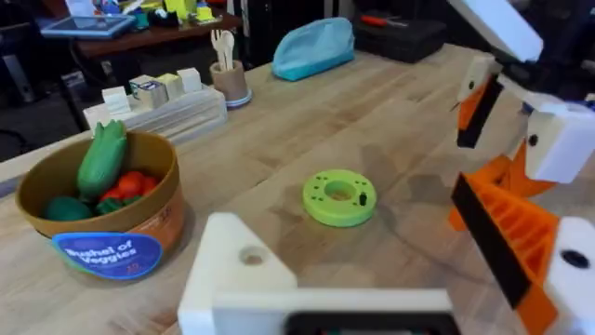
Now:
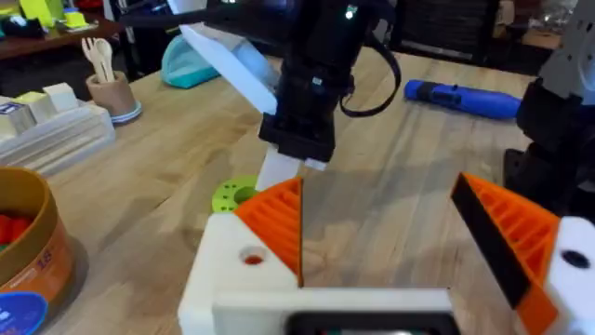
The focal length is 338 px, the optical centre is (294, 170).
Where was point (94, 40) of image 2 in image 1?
[221, 32]
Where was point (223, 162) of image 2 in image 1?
[318, 153]
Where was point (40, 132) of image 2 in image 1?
[170, 108]
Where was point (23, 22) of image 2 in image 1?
[164, 14]
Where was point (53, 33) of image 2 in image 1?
[185, 24]
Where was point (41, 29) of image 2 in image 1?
[177, 21]
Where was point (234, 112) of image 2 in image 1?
[334, 107]
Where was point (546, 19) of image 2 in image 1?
out of view
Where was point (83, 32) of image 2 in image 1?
[209, 24]
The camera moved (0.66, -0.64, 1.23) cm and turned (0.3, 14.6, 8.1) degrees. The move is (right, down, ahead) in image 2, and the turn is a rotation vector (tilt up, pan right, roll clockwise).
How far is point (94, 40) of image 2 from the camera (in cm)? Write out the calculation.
Same point in image 1: (221, 32)
Lens distortion: small
With the camera's turn undone = (221, 32) rotated by (-0.3, -14.6, -8.1) degrees = (102, 39)
Shift in x = 102 - 94 = 8 px, too small to triangulate
Depth by eye ≈ 54.5 cm
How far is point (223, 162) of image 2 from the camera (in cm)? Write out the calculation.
Same point in image 1: (318, 153)
Lens distortion: small
With the camera's turn undone = (318, 153) rotated by (-0.3, -14.6, -8.1) degrees = (229, 157)
Shift in x = 229 - 223 = 6 px, too small to triangulate
Depth by eye ≈ 48.5 cm
